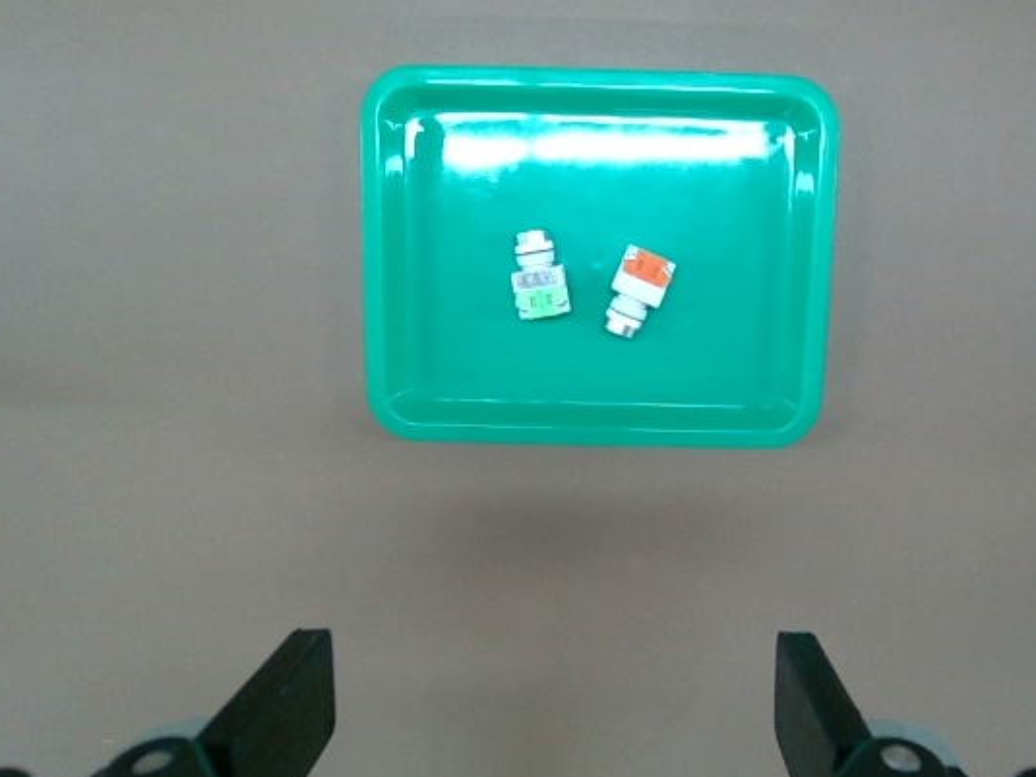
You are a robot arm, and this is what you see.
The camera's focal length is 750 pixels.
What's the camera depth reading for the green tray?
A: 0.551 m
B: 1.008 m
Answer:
A
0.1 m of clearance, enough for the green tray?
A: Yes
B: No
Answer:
B
